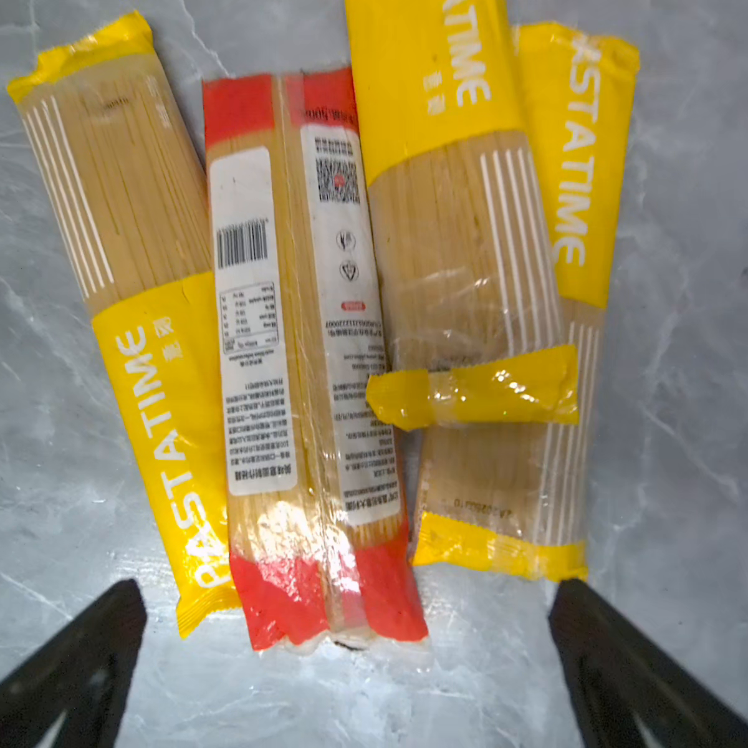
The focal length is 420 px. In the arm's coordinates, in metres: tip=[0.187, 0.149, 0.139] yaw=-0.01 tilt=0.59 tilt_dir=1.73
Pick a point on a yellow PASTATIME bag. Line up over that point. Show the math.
Yellow PASTATIME bag: at (116, 159)
Spot straight below the gripper: (365, 506)
Gap right in the picture ≈ -0.136 m
Gap up in the picture ≈ 0.168 m
Picture right, in the arm's axes = (cos(yaw), sin(yaw)) = (cos(-0.01), sin(-0.01)) = (1.000, -0.010)
Picture up, in the arm's axes = (-sin(yaw), cos(yaw)) = (0.010, 1.000)
Move = gap right × picture right + gap up × picture up = -0.136 × (1.000, -0.010) + 0.168 × (0.010, 1.000) = (-0.134, 0.169) m
New position = tip + move = (0.187, 0.149) + (-0.134, 0.169) = (0.053, 0.318) m
Length of the move = √((-0.134)² + 0.169²) = 0.216 m
Lined up before the move (within 0.02 m)? 0.216 ≥ 0.02, so no
